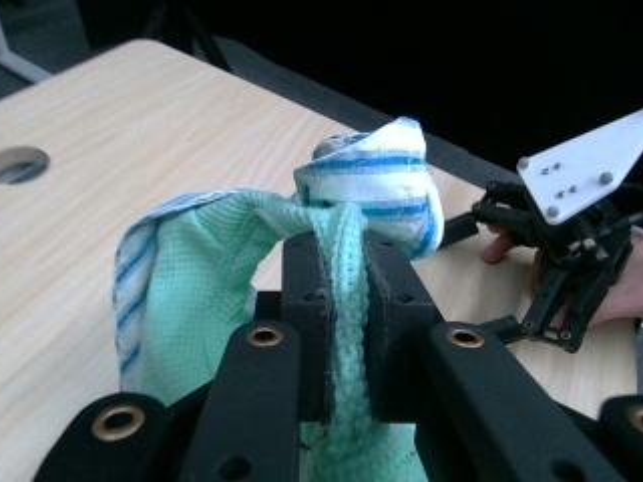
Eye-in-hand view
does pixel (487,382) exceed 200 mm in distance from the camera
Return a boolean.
false

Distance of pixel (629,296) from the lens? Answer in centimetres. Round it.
~31 cm

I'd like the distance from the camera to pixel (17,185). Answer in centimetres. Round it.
~34 cm

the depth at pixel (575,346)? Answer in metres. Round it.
~0.28 m

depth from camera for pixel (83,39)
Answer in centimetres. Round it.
~169 cm

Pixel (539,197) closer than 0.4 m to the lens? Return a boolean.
true

